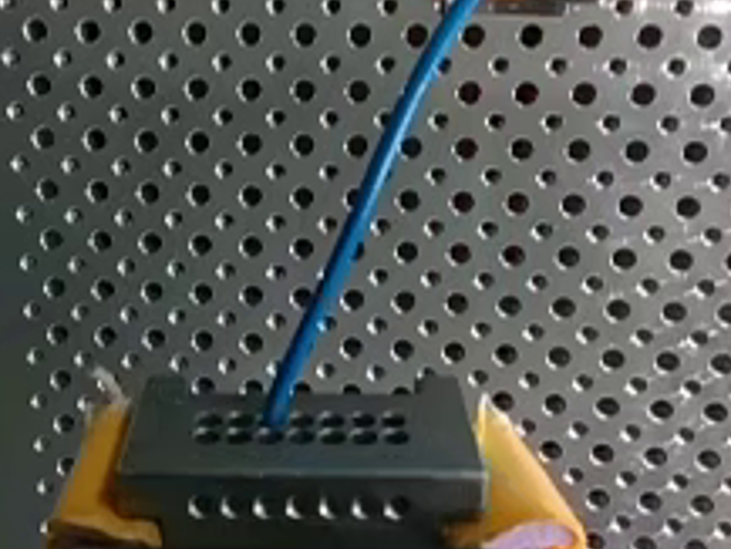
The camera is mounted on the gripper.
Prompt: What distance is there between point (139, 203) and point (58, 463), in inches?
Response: The distance is about 4.8 inches.

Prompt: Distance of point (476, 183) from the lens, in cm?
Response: Around 38.2 centimetres.

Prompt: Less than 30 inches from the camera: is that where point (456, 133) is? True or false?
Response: True

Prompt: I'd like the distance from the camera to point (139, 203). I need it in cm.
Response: 38.9 centimetres or so.

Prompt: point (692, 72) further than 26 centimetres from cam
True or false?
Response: True

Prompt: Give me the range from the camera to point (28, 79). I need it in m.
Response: Roughly 0.376 metres from the viewpoint.

